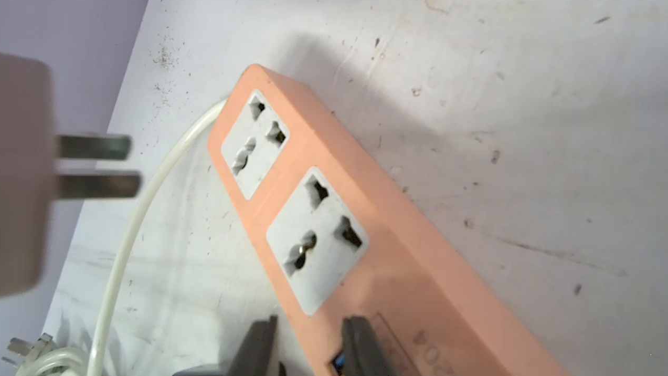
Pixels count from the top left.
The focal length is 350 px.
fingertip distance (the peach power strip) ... 2.5 centimetres
